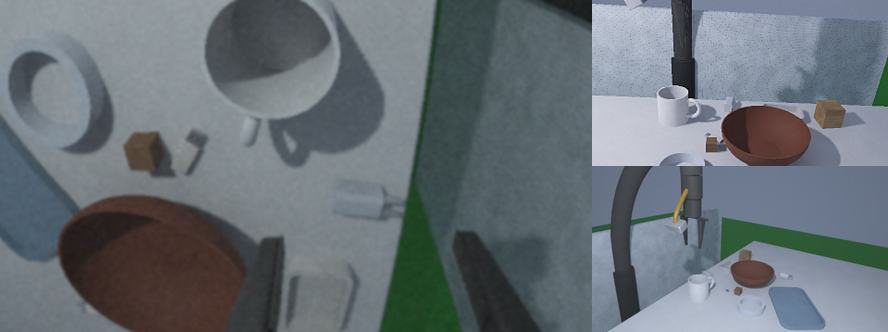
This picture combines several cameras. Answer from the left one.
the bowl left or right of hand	Left.
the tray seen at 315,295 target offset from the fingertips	Left by 2.7 cm / down by 25.8 cm / forward by 18.7 cm.
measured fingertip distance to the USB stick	22.8 cm.
